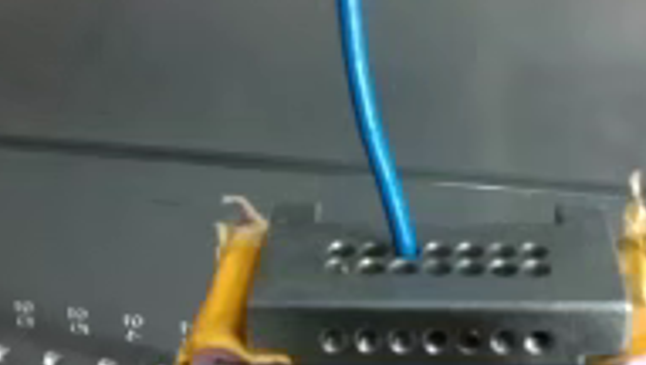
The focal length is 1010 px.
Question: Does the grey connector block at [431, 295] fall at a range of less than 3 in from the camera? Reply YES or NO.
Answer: NO

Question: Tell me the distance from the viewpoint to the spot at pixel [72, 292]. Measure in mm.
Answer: 326

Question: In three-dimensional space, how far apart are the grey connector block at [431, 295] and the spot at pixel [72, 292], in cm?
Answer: 23.2

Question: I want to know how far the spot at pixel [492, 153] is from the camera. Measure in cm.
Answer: 26.0

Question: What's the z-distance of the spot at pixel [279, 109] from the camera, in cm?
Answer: 28.3

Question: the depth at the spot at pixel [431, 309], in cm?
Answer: 11.1

